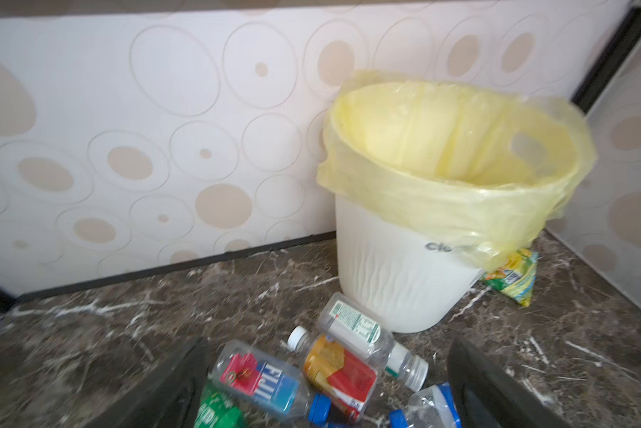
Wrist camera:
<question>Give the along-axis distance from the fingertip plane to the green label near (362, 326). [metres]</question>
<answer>0.184 metres.</answer>
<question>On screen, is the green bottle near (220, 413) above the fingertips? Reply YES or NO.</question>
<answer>NO.</answer>
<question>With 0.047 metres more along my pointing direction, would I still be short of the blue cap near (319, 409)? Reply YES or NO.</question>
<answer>YES.</answer>
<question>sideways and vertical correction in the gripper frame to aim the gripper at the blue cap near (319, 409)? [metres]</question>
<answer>Left: 0.007 metres / down: 0.249 metres.</answer>
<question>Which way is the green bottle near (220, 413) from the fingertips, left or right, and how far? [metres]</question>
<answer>Left: 0.125 metres.</answer>
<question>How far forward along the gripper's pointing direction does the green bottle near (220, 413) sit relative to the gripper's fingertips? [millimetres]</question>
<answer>94 millimetres.</answer>
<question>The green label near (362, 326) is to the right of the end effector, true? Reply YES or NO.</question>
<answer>YES.</answer>
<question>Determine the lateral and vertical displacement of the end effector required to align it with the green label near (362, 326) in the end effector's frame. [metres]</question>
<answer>Right: 0.055 metres / down: 0.208 metres.</answer>
